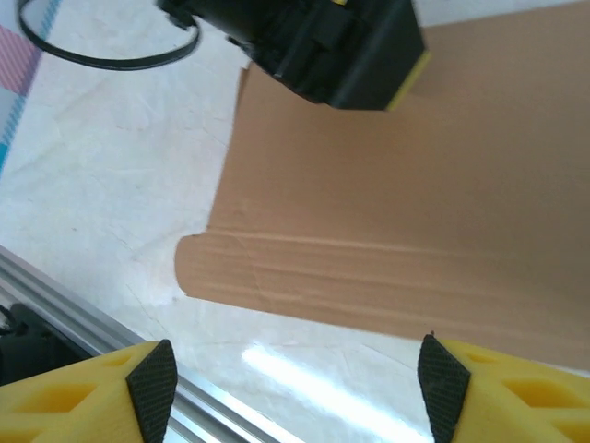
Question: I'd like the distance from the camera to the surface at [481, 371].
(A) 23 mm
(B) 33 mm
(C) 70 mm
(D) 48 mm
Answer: C

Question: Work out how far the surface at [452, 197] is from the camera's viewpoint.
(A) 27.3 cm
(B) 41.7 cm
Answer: A

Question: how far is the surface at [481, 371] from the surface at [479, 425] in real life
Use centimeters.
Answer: 1.0 cm

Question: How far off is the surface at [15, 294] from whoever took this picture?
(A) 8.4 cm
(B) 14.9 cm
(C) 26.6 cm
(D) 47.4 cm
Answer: D

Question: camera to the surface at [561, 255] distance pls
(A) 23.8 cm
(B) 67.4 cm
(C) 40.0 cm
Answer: A

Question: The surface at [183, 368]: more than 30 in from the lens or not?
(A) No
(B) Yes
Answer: A

